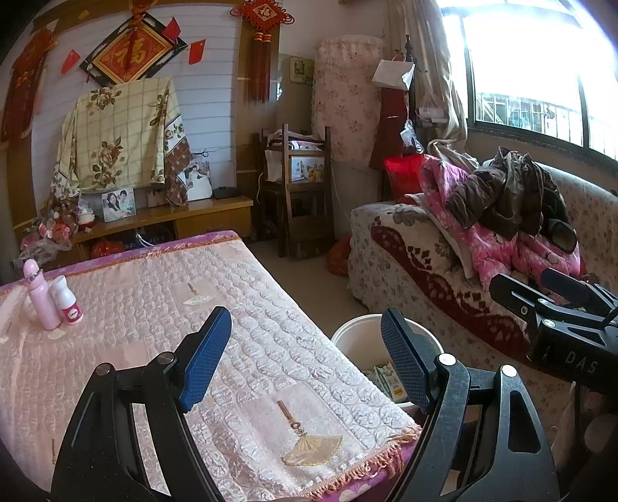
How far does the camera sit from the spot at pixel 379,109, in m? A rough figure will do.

The spot at pixel 379,109 sits about 1.48 m away.

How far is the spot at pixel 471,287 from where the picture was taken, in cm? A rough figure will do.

Roughly 60 cm.

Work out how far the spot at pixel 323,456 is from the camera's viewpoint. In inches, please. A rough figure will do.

Depth: 8 in.

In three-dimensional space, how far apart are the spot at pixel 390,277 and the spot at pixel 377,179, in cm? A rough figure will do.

roughly 105 cm

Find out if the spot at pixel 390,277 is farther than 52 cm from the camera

yes

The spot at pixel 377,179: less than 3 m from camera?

yes

